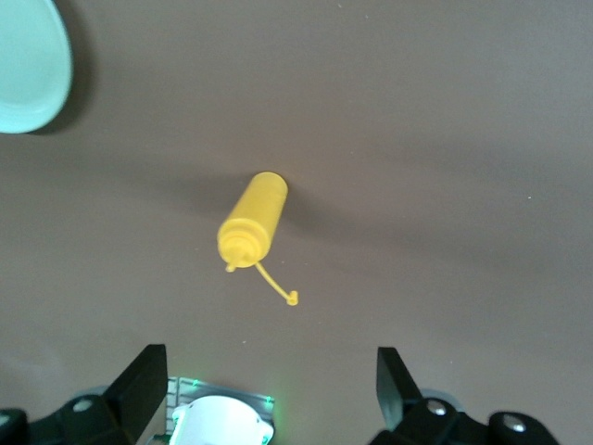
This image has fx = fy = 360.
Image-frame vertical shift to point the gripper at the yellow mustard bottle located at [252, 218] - up
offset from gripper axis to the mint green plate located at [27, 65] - left by 29.3 cm, up by 21.0 cm
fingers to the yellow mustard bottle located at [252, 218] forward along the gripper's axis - 16.9 cm
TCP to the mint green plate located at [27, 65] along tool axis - 26.6 cm
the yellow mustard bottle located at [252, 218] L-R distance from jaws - left by 3.0 cm
